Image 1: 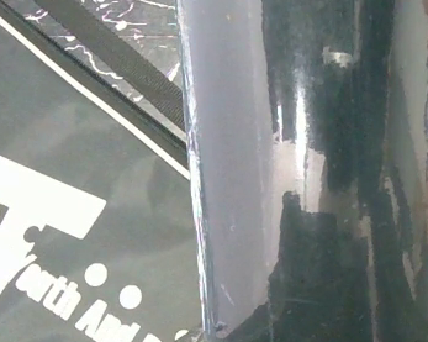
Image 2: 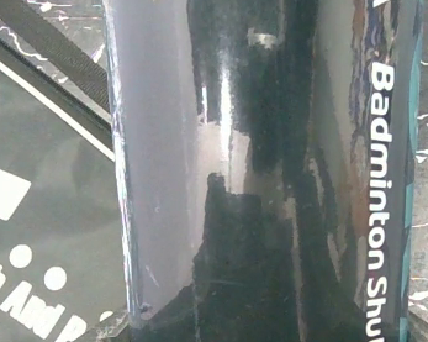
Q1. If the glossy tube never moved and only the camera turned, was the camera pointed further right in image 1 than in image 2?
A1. no

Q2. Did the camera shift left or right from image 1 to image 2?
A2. right

